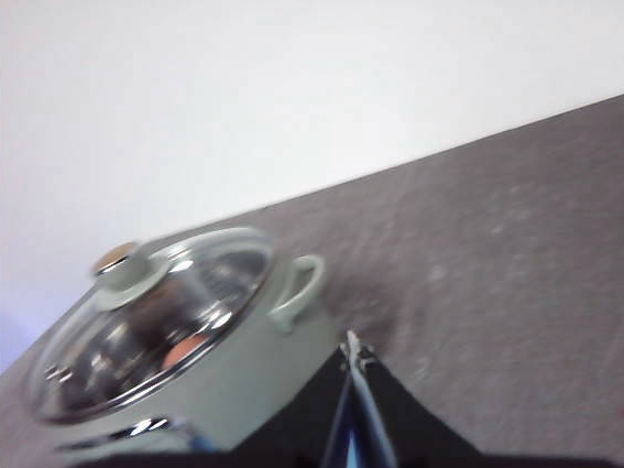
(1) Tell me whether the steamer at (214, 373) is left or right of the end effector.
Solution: Left.
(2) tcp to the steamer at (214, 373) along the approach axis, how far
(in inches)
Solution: 6.8 inches.
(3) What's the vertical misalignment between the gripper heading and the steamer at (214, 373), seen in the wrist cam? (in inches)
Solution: Down by 4.8 inches.
